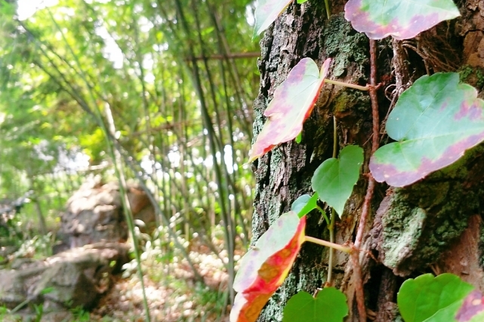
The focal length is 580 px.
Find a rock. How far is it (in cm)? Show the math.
Position in the image: (100, 214)
Edges: (57, 234), (148, 197)
Apparent span = √((148 - 57)² + (234 - 197)²) = 98 px
Actual span ≈ 65.0 cm
Distance from the camera = focal length · actual span / apparent span = 580 · 65.0 / 98 = 384.7 cm
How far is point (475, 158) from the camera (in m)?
0.49
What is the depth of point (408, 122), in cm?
48.3
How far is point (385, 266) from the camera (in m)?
0.53
